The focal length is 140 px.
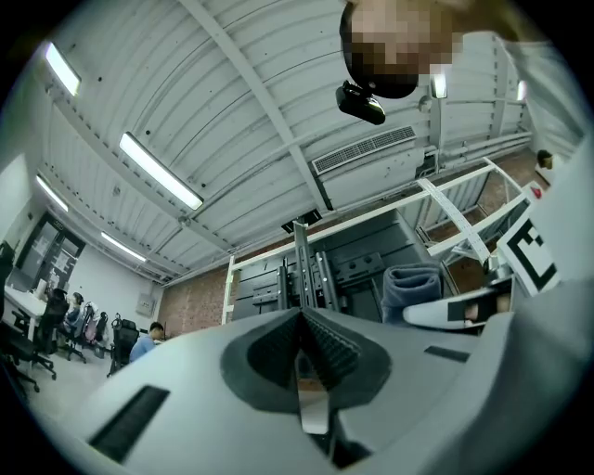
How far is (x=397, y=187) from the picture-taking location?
1.50m

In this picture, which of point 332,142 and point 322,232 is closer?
point 322,232

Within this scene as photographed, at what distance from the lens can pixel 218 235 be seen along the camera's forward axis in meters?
2.44

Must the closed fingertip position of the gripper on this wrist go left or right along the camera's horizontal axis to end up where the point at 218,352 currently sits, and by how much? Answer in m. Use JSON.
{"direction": "left", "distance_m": 0.045}

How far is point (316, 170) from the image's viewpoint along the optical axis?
138.8 centimetres

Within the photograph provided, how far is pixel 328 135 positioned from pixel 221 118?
45.02 inches

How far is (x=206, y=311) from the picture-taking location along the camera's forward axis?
213.9 centimetres

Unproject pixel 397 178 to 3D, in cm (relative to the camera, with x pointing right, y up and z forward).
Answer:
(124.0, 75.3, 144.3)

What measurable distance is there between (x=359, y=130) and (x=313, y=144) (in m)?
0.56

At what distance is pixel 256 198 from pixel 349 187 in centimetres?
125.8

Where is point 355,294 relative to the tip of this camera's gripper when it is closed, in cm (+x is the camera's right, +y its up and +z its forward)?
(22.9, -17.6, 42.4)

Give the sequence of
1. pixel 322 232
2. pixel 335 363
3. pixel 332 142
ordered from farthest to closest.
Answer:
pixel 332 142
pixel 322 232
pixel 335 363

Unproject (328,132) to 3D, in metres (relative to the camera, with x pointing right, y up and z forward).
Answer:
(0.333, 1.172, 1.297)

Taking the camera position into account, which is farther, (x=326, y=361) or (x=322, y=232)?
(x=322, y=232)

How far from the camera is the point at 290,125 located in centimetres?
122.1

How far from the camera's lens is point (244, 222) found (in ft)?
7.41

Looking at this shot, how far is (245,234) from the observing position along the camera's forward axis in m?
2.49

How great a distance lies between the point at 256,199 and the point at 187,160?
1.04 m

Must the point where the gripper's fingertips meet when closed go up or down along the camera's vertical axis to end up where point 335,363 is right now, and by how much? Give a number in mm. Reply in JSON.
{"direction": "down", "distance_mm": 19}

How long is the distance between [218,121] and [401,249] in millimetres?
1853

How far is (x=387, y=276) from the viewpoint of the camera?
6.03 inches

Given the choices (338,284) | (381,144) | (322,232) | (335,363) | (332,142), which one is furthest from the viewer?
(332,142)

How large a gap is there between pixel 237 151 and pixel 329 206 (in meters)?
1.35

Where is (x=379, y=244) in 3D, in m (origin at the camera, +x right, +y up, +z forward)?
(0.381, -0.025, 0.602)

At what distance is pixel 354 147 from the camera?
1253 millimetres

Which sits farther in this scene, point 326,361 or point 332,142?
point 332,142

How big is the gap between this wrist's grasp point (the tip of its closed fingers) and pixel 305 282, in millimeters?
495
